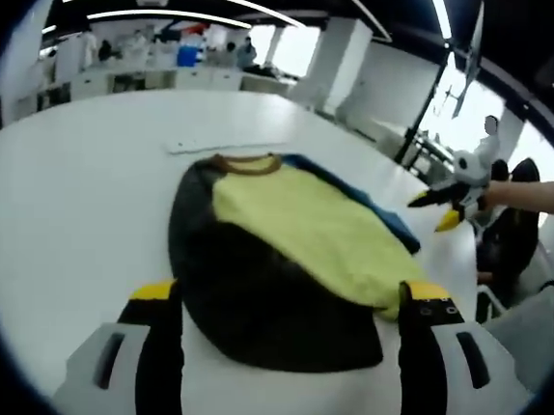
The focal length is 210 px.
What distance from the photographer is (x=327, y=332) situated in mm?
159

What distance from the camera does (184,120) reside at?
445 millimetres

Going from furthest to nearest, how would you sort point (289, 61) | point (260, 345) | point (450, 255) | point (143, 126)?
point (289, 61)
point (143, 126)
point (450, 255)
point (260, 345)

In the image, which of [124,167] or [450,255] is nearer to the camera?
[124,167]

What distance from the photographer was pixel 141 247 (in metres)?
0.175

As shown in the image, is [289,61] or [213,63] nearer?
[213,63]

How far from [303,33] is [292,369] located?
586.7cm

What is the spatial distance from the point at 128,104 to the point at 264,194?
1.876 ft

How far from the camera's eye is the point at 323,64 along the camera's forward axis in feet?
11.057

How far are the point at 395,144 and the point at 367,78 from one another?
9.870ft

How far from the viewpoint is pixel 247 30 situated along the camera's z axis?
442.0 centimetres

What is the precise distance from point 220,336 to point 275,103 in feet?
3.050

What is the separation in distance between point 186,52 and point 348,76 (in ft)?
10.785

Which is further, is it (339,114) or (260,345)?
(339,114)

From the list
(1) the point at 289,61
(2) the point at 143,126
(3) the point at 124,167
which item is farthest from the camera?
(1) the point at 289,61

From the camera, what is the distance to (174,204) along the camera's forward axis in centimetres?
21.0

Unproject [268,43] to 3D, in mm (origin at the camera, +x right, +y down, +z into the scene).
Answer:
(-309, -4570, 4416)

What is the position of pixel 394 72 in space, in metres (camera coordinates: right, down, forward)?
(2.504, -2.903, 3.185)

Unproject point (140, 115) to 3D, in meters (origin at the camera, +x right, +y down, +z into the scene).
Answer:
(-0.367, -0.237, 0.414)

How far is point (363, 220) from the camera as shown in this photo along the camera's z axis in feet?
0.883

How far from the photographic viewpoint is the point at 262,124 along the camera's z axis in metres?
0.554

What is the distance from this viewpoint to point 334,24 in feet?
9.270

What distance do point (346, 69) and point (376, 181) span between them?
4065 mm
